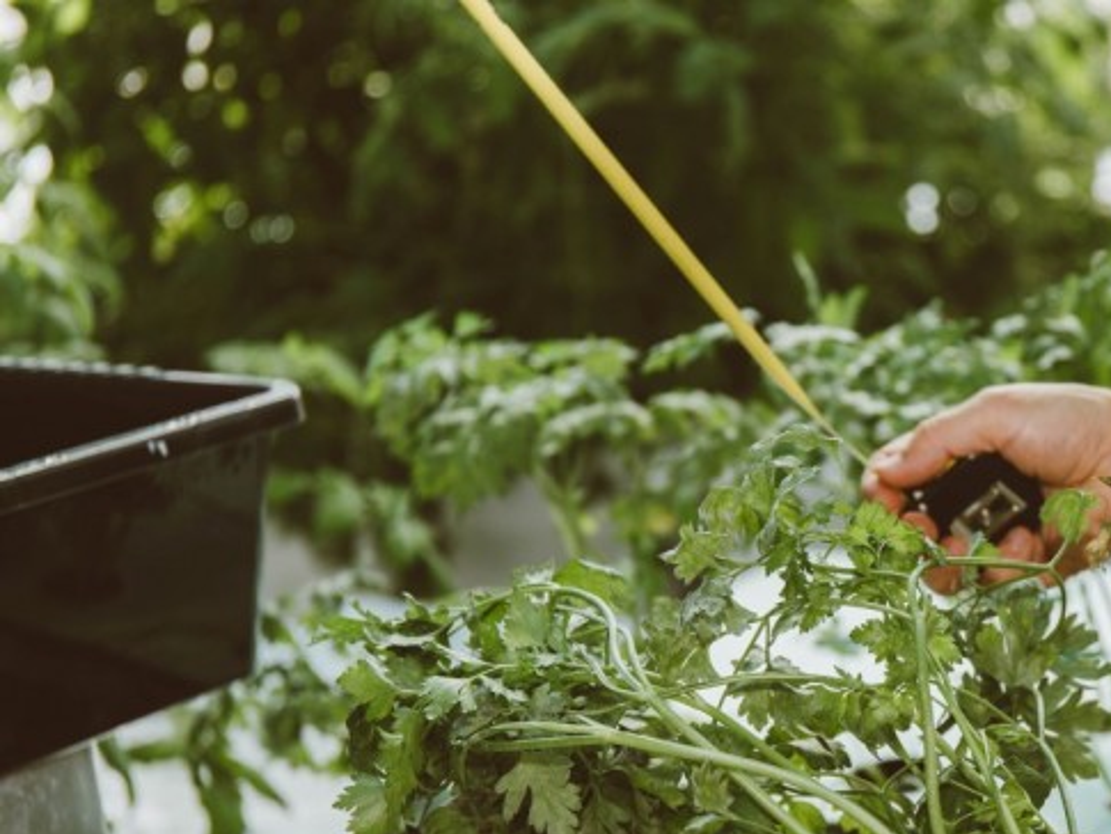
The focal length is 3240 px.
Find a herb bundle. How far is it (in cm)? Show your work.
Location: (741, 732)
Edge pixels: (356, 738), (1098, 718)
Size in pixels = √((1098 - 356)² + (738 - 718)²) = 742 px
True size ≈ 32.6 cm
Depth = focal length · true size / size in pixels = 3240 · 32.6 / 742 = 142.4 cm
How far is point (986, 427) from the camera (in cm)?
161.8
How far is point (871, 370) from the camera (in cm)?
195.4
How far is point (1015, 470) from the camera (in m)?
1.617
